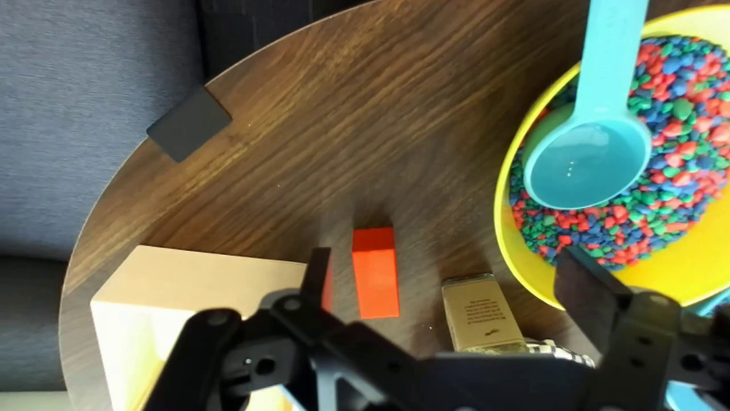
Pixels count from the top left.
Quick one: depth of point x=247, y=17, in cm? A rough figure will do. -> 115
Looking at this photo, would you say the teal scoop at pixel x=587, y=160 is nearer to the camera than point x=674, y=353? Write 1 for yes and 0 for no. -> 0
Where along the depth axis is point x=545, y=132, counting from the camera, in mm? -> 206
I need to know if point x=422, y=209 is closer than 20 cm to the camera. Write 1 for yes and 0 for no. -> 0
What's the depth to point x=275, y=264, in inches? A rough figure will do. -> 12
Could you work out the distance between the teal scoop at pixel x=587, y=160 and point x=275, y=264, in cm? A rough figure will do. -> 22
